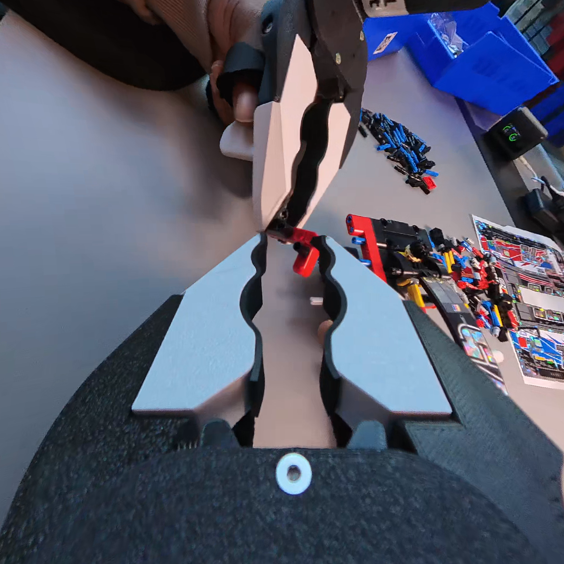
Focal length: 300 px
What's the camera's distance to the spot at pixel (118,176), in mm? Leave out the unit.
184
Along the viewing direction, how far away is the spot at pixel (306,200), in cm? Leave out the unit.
17.4
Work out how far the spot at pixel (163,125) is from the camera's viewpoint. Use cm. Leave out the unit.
21.3
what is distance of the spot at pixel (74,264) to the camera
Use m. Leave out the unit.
0.156
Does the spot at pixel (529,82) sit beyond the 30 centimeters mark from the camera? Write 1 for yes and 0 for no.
1
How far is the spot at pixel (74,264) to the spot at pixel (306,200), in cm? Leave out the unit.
12.7
